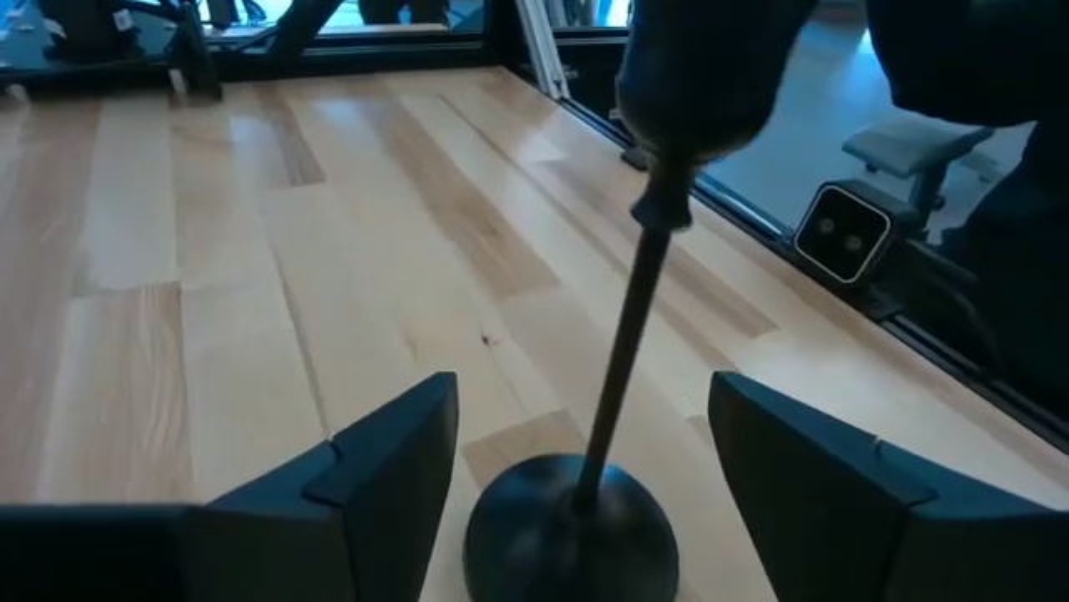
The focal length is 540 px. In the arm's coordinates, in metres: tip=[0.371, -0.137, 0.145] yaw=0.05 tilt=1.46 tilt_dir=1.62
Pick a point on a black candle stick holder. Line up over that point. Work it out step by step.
Black candle stick holder: pixel (643, 301)
Where the gripper would land: (588, 401)
Offset right in the image ≈ 0.011 m
Offset up in the image ≈ 0.008 m
Image right, in the arm's axes = (cos(yaw), sin(yaw)) = (cos(0.05), sin(0.05)) = (0.999, 0.050)
Image up, in the arm's axes = (-sin(yaw), cos(yaw)) = (-0.050, 0.999)
Move = offset right * image right + offset up * image up = 0.011 * (0.999, 0.050) + 0.008 * (-0.050, 0.999) = (0.011, 0.009) m
Goal = tip + move = (0.371, -0.137) + (0.011, 0.009) = (0.382, -0.128) m
Length of the move = sqrt(0.011^2 + 0.009^2) = 0.014 m
Lined up before moving (within 0.02 m)? 0.014 < 0.02, so yes
